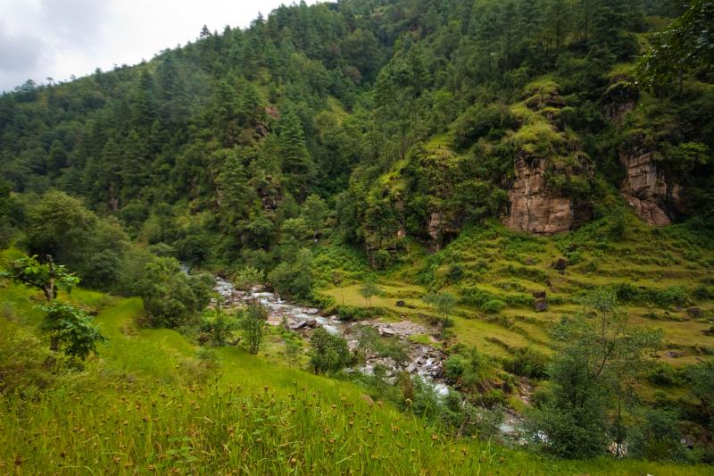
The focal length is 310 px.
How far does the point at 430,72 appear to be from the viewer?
2751 inches

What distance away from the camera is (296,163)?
66.2 metres

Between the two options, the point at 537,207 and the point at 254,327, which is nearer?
the point at 254,327

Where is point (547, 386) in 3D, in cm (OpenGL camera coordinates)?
(1237, -962, -1991)

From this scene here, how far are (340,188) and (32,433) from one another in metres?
67.9

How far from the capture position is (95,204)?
7450 cm

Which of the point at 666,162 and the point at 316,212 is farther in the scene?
the point at 316,212

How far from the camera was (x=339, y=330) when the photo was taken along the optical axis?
3331cm

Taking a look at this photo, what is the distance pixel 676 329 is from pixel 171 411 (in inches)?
1384

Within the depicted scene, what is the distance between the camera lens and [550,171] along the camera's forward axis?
38469mm

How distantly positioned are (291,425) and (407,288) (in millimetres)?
38465

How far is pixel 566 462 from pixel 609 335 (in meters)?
14.8

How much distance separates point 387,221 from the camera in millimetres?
47781

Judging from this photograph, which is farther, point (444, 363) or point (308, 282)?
point (308, 282)

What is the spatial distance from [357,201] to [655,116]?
129 ft

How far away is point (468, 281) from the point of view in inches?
1443

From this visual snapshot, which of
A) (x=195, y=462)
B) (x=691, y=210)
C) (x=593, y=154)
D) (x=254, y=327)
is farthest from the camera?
(x=593, y=154)

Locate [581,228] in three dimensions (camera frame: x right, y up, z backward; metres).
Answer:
(27.07, 1.18, -36.97)

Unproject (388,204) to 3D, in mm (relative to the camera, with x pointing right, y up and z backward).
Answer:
(4967, 5177, -48062)

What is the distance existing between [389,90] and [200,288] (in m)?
58.5

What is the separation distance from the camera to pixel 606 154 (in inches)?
1565

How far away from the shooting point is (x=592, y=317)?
2648 cm

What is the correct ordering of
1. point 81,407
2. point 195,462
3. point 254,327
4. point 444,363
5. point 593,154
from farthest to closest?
point 593,154 → point 444,363 → point 254,327 → point 81,407 → point 195,462
